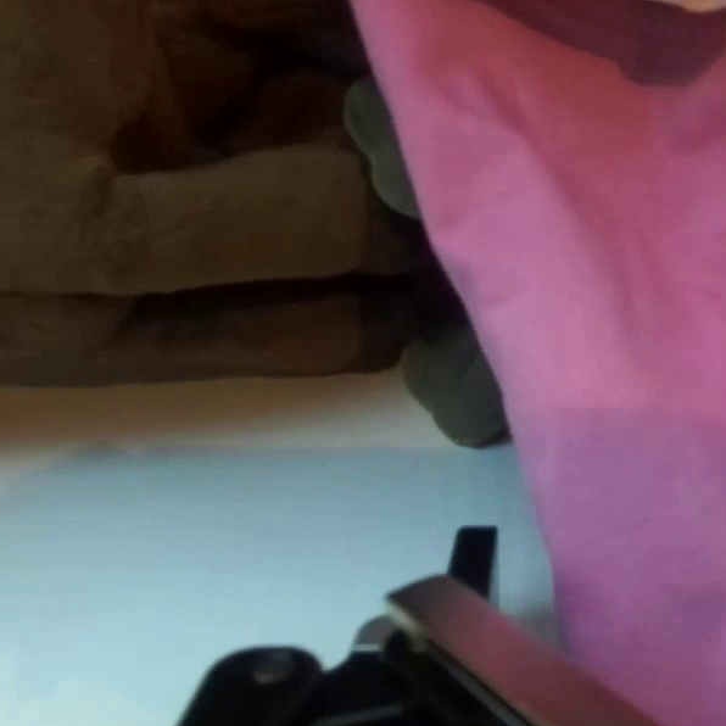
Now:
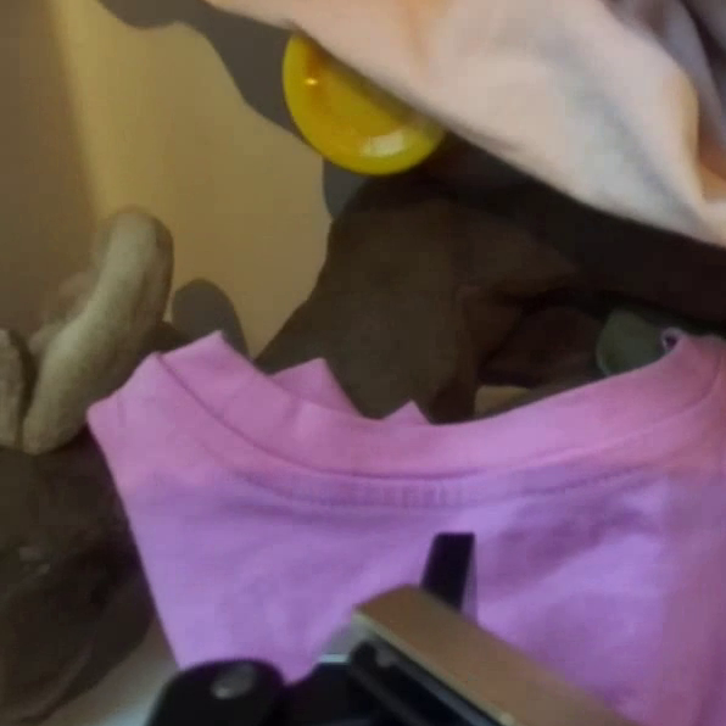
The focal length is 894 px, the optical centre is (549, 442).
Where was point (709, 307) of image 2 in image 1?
hidden
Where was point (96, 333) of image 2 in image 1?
out of view
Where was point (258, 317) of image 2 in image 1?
out of view
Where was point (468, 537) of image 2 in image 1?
on the gripper
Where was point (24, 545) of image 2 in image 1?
out of view
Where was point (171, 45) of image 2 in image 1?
out of view
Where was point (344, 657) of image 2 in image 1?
on the gripper
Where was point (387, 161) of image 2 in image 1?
out of view
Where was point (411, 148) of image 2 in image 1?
out of view
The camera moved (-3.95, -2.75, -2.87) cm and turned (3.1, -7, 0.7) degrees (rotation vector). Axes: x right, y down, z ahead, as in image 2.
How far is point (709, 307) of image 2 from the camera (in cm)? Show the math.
Match in image 1: hidden, so can't triangulate
Depth ~ 23.2 cm
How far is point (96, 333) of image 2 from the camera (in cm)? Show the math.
Match in image 1: out of view, so can't triangulate
Depth ~ 19.0 cm
